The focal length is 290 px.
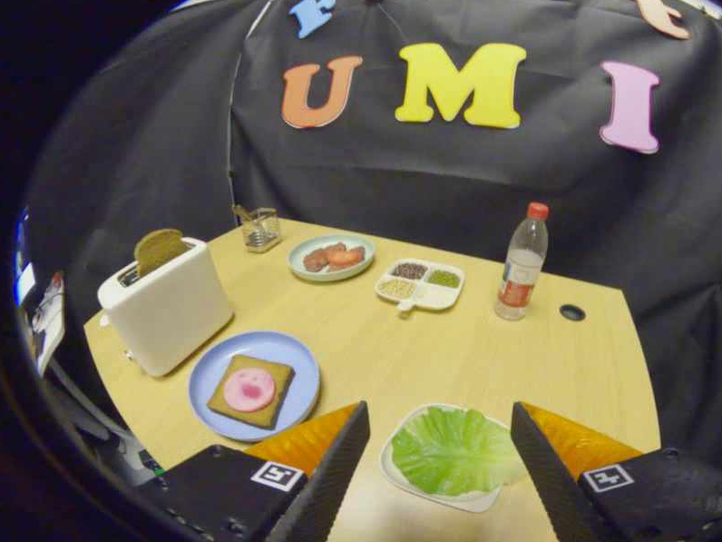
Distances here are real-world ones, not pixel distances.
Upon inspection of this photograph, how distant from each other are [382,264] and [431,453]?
0.493 meters

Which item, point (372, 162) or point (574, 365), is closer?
point (574, 365)

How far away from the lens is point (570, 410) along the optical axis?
252 mm

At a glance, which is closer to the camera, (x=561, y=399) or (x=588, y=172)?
(x=561, y=399)

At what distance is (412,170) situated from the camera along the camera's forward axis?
2.533 ft

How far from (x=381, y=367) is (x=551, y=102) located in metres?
0.757

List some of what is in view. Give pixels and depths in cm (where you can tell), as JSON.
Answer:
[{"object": "blue plate", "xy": [291, 354], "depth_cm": 40.9}, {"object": "toaster", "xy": [169, 309]}, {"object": "leafy greens", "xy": [453, 449], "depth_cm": 24.0}, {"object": "wooden table", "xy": [409, 354], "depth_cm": 41.5}]

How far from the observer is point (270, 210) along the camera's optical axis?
0.796 m

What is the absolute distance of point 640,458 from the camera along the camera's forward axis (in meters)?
0.038

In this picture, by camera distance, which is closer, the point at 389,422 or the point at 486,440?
the point at 486,440

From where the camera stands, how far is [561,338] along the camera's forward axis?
37.6cm

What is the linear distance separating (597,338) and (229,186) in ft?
4.365

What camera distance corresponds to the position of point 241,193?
112.4 cm

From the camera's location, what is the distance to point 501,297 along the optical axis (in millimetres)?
447

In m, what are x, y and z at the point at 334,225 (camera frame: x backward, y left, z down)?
(-0.992, 0.097, -0.175)

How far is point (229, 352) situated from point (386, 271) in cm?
36.4

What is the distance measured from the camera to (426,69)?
1.986 feet

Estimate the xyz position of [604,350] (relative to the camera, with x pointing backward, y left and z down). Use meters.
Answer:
(-0.322, -0.369, 0.149)
